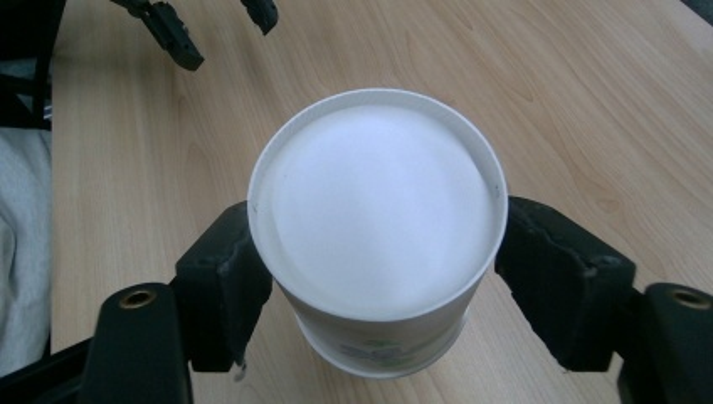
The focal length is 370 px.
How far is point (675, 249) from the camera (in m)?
0.247
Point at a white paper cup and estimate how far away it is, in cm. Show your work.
Location: (377, 192)
Opposite edges: (279, 285), (498, 164)
Size in pixels = sqrt((498 - 279)**2 + (285 - 164)**2) = 250 px
Real size ~ 5.6 cm
Depth = focal length * real size / size in pixels = 370 * 5.6 / 250 = 8.3 cm
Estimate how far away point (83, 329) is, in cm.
26.1
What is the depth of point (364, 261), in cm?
8.0
